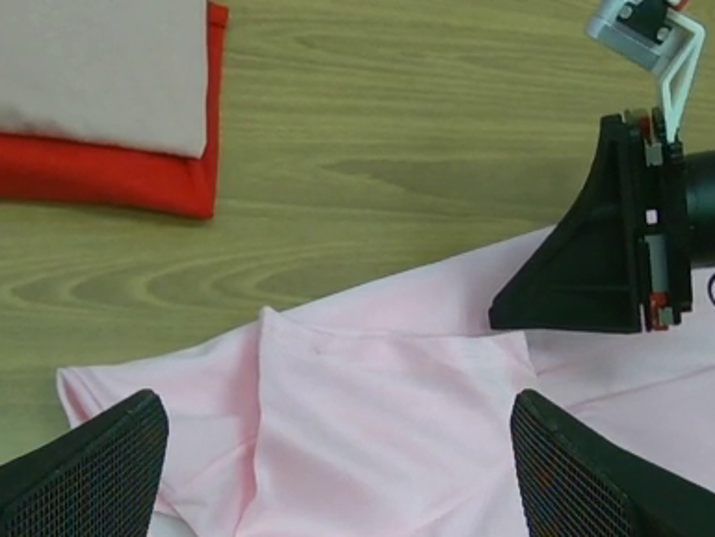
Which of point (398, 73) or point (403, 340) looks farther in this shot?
point (398, 73)

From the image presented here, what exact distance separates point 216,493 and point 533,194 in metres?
0.28

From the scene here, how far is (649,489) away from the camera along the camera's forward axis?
9.0cm

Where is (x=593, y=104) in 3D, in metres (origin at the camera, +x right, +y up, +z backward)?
(0.169, 0.117, -0.527)

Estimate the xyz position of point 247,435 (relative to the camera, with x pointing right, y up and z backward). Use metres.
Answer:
(-0.052, -0.079, -0.341)

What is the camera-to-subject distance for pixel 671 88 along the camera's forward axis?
333 millimetres

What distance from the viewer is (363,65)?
1.575 feet

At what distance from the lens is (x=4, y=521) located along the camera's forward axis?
3.29 inches

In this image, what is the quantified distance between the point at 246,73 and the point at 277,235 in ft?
0.36

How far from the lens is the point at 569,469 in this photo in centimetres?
10.8

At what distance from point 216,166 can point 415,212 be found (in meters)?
0.12

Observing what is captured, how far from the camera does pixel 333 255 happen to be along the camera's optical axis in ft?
1.36

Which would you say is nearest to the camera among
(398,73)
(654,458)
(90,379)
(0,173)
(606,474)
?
(606,474)

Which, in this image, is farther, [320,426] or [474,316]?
[474,316]

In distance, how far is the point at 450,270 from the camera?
42.6cm

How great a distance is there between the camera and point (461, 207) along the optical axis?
45.4 centimetres

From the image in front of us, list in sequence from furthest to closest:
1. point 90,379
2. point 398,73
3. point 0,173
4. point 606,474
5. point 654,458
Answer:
point 398,73 > point 654,458 > point 0,173 > point 90,379 > point 606,474

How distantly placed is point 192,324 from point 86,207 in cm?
8.4

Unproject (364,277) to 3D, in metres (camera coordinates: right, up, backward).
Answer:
(0.004, -0.006, -0.414)

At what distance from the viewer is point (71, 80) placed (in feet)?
1.21

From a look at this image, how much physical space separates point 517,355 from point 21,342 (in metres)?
0.25

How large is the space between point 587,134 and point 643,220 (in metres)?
0.19

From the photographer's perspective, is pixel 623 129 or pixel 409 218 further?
pixel 409 218
